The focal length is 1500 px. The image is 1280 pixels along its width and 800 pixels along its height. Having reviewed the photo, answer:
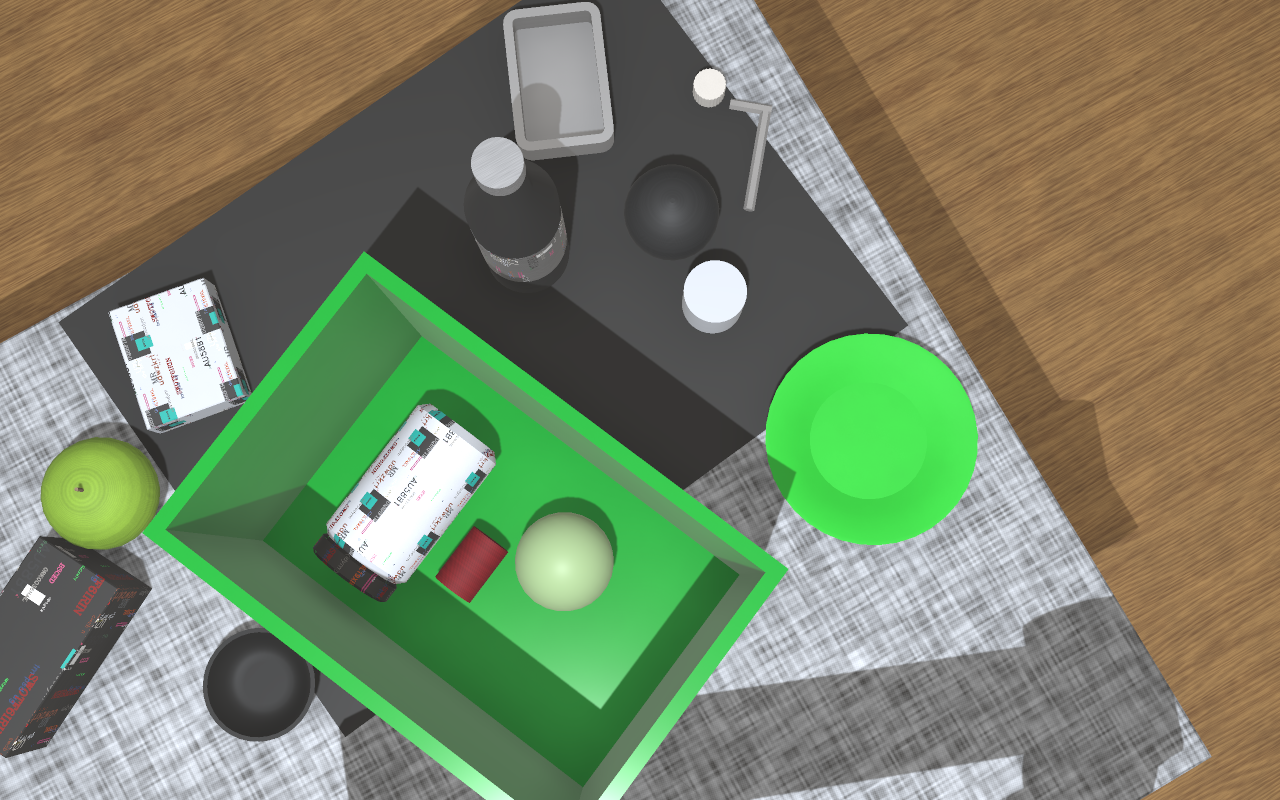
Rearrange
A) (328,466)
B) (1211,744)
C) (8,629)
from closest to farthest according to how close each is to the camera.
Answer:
(8,629)
(328,466)
(1211,744)

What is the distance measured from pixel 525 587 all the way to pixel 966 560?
12.23 inches

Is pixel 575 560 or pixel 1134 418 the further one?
pixel 1134 418

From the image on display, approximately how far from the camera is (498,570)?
1.047 meters

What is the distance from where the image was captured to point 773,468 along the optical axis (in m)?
1.040

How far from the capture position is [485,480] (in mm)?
1055

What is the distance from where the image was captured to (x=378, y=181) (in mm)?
1084

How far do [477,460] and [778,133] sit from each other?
0.327 meters

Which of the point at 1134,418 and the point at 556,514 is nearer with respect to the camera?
the point at 556,514

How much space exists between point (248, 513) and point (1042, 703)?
21.85 inches

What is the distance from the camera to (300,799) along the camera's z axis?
103.2 cm

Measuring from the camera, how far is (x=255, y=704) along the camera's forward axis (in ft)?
3.396

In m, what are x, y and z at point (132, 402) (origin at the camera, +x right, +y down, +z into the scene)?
(-0.361, 0.002, 1.065)

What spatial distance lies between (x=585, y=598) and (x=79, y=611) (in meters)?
0.331

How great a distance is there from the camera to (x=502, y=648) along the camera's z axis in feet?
3.414

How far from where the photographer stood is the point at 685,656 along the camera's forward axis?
3.204 feet

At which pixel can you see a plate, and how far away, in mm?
[871, 439], 1057 mm

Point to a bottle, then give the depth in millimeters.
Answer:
(515, 217), 905 millimeters

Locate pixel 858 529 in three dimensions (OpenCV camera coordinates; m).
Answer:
(0.152, 0.090, 1.038)
